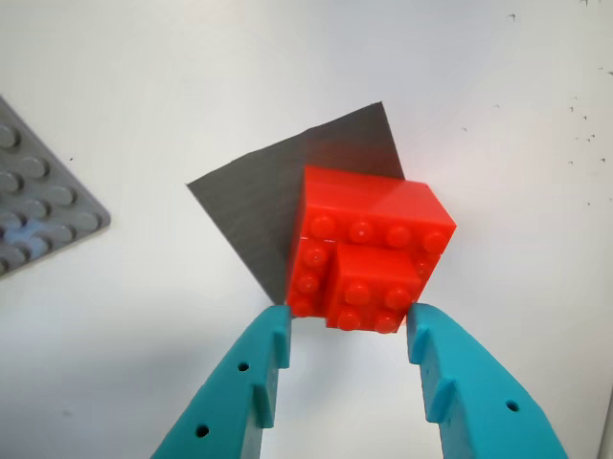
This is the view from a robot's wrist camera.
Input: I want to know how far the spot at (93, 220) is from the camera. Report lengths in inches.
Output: 3.0 in
